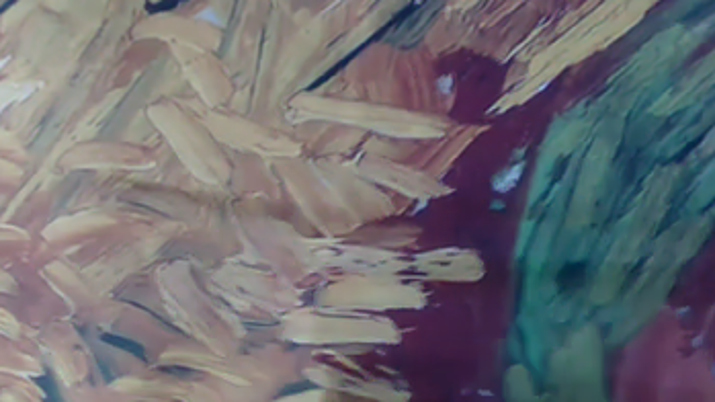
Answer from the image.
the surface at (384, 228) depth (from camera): 0.329 m
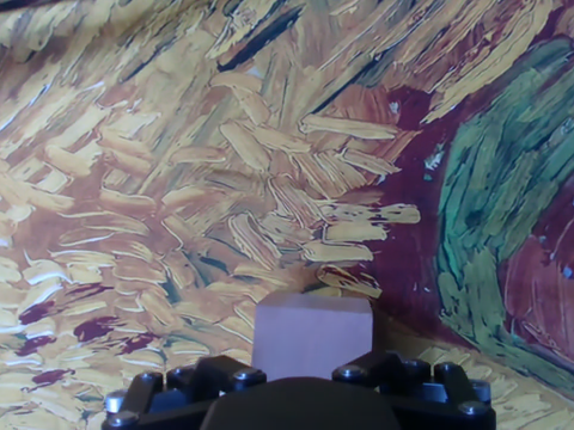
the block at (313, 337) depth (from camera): 0.265 m
